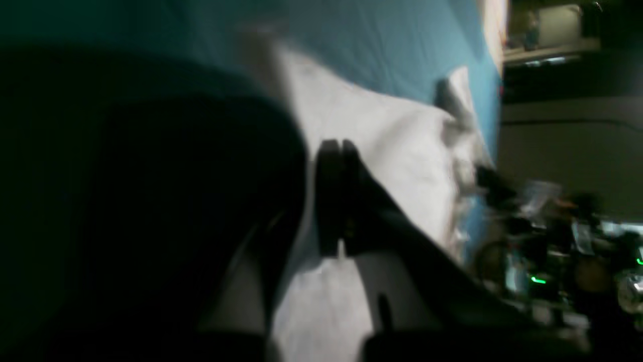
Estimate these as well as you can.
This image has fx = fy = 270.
* **farther of the point at (63, 201) and the point at (185, 21):** point at (185, 21)
* **farther of the point at (50, 55) and the point at (162, 41):** point at (162, 41)
* **Distance (the point at (69, 118), the point at (185, 21)) (meters):** 0.05
* **the point at (71, 137) z distance from camera (meters):** 0.08
* **the point at (69, 118) depth (from camera) (meters):** 0.08
* **line length the point at (162, 41) to the point at (63, 201) (meters):** 0.06
